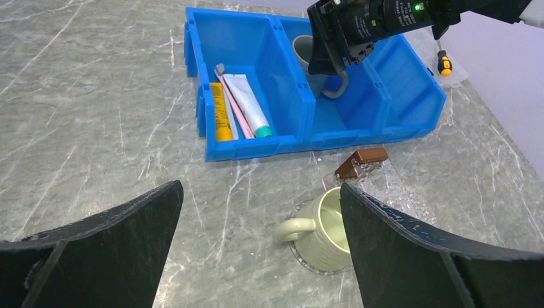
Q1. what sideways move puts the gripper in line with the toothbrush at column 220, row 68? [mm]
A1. Left: 94 millimetres

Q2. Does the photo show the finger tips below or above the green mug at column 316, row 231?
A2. Above

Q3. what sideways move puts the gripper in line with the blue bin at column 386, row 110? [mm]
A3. Right: 204 millimetres

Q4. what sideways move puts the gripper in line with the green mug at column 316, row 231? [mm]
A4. Right: 62 millimetres

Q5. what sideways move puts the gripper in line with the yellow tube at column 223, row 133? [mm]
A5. Left: 71 millimetres

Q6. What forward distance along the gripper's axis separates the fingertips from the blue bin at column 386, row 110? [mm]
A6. Roughly 286 millimetres

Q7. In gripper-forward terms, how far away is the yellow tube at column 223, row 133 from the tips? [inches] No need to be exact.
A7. Roughly 9 inches

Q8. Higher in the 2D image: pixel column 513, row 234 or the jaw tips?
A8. The jaw tips

